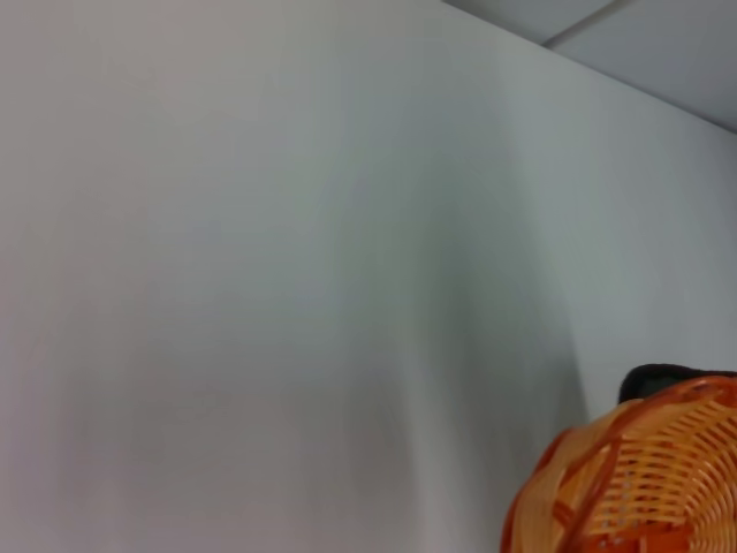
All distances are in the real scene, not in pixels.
From the spot at pixel [499, 391] to the spot at pixel [17, 361] it is 234 mm.
In camera coordinates, the spot at pixel [499, 391] has a depth of 375 mm.
The distance from the camera to the spot at pixel [152, 402] is 259 mm.
